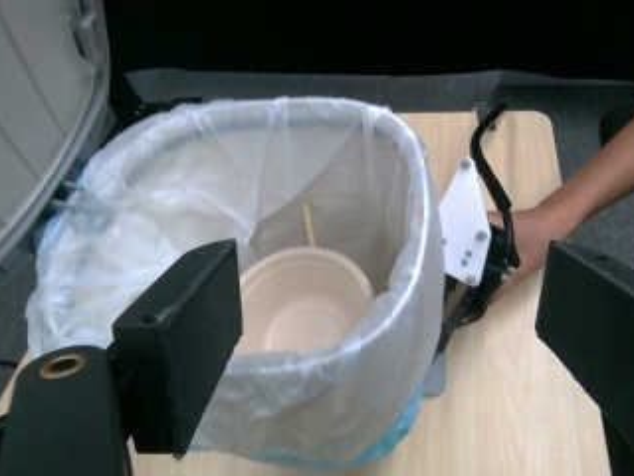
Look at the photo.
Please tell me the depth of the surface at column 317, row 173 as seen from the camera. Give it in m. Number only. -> 0.316
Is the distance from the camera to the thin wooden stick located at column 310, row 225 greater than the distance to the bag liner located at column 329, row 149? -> Yes.
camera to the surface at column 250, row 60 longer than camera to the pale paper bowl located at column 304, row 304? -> Yes.
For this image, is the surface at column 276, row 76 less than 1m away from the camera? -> No.
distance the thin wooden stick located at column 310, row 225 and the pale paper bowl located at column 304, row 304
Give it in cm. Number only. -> 6.7
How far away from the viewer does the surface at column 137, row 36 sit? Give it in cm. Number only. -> 159.6
